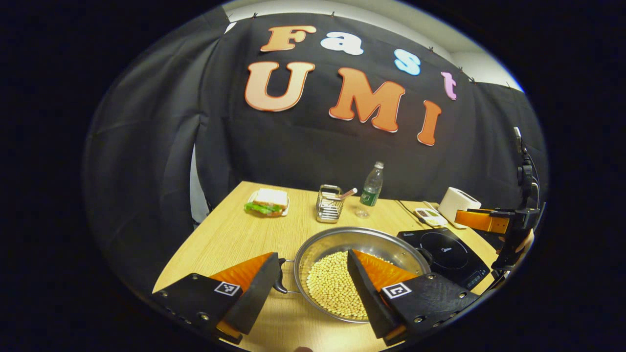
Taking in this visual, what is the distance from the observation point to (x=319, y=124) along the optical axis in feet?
2.253

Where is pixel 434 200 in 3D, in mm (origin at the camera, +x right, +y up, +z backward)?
(870, -181, -863)

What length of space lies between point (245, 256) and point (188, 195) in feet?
1.902

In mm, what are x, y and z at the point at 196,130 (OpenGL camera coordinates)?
(-565, 259, -570)

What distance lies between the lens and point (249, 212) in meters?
0.447

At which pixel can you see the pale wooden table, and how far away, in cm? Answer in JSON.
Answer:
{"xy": [230, 234], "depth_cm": 33.1}

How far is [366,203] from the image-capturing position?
1.746ft

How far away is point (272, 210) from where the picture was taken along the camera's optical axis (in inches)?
17.25

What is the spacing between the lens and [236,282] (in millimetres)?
76

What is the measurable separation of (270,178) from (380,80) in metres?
0.811

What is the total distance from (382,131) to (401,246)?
61.1 centimetres

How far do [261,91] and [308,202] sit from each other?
2.009 feet

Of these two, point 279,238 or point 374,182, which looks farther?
point 374,182

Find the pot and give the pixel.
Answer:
(362, 249)

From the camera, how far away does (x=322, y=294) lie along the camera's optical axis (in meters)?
0.206

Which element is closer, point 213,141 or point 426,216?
point 426,216

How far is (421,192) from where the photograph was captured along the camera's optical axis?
83.0 centimetres

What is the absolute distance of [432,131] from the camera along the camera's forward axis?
672mm
